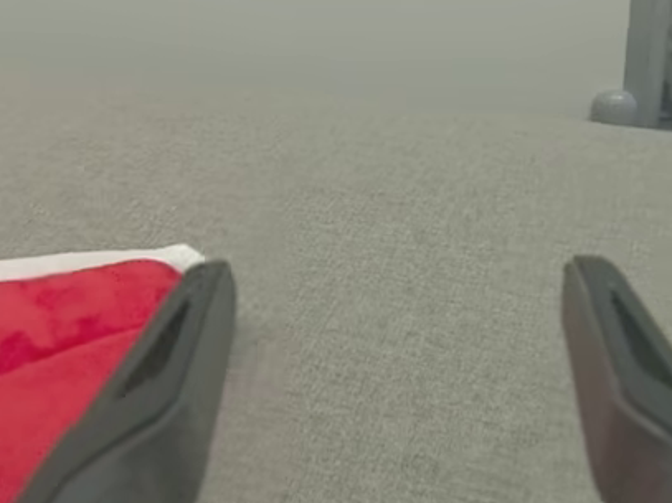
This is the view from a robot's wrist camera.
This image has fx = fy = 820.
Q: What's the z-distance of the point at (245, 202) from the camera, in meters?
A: 0.375
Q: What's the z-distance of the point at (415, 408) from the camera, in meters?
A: 0.264
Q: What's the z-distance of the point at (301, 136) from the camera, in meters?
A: 0.431
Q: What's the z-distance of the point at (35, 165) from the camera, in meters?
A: 0.429
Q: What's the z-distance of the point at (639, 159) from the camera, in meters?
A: 0.385
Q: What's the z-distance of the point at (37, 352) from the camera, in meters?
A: 0.253
